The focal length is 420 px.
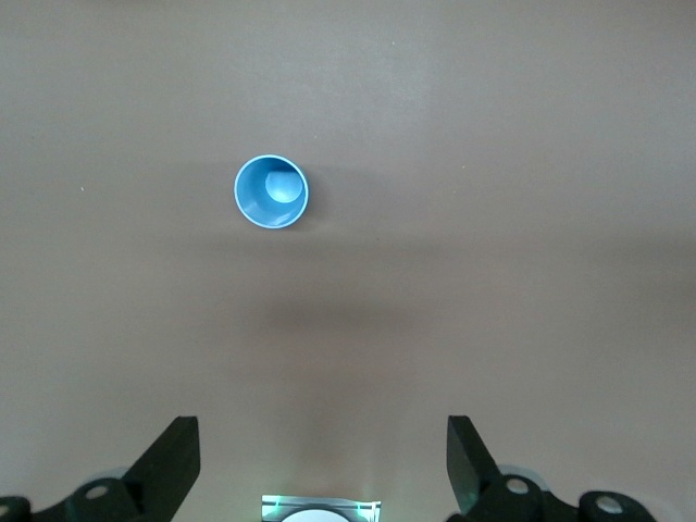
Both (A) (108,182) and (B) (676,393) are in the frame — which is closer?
(A) (108,182)

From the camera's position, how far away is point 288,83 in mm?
520

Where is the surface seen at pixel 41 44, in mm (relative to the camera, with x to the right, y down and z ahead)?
(-371, -266, 502)

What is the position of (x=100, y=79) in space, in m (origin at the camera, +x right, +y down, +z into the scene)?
(-0.308, -0.229, 0.514)

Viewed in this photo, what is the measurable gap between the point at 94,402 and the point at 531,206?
69.8 cm

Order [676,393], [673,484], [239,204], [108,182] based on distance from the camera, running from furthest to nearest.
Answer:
[673,484] > [676,393] > [108,182] > [239,204]

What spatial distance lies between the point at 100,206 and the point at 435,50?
47.5 cm

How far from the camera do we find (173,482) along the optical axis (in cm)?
12.9

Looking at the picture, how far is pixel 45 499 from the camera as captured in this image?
676 millimetres

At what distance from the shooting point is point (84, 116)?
52.4 cm

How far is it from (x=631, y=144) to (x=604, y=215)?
0.097 metres

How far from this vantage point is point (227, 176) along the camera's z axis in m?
0.549

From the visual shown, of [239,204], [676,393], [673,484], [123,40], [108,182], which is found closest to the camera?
[239,204]

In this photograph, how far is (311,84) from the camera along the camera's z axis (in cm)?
52.1

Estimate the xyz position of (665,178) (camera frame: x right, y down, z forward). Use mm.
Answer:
(422, -117, 561)

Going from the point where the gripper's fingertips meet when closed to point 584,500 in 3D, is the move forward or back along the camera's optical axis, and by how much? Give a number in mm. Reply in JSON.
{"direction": "back", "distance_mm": 67}

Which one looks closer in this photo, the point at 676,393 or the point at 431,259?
the point at 431,259

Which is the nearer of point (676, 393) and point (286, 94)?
point (286, 94)

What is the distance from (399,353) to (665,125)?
1.528ft

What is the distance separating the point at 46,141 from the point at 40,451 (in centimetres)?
47.4

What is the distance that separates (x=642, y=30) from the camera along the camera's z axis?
0.513 metres

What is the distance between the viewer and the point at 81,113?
52.3cm

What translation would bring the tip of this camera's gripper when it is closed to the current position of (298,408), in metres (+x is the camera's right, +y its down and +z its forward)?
(-0.070, 0.155, 0.478)

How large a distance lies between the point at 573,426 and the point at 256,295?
535 mm

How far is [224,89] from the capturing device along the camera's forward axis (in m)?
0.520

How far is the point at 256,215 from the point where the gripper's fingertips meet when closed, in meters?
0.356

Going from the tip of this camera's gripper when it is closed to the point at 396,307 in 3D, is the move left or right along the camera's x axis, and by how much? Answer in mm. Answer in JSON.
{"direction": "right", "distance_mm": 74}
